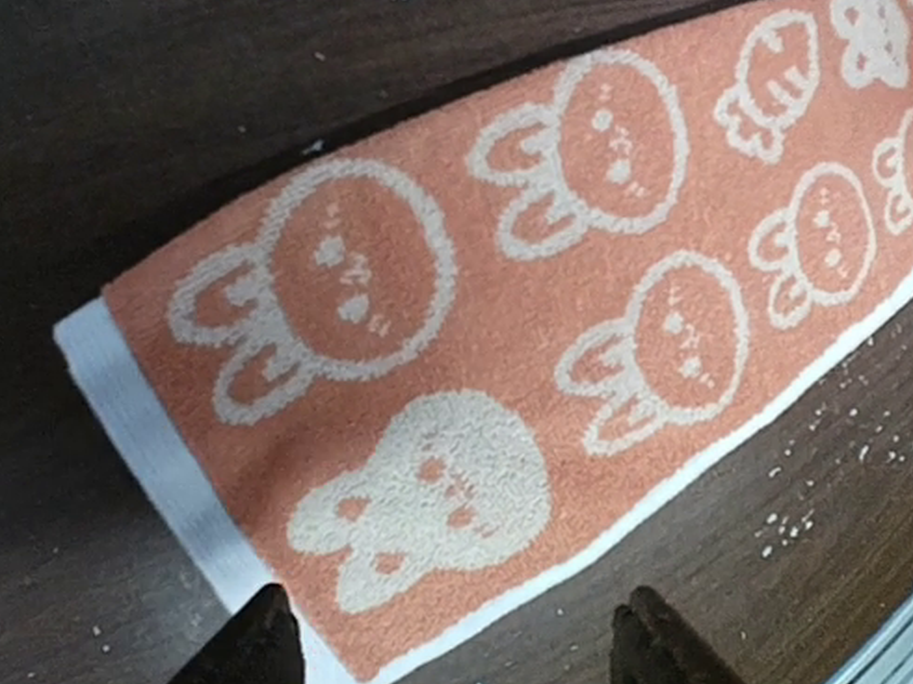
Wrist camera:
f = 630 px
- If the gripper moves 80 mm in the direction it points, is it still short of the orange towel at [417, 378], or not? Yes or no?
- no
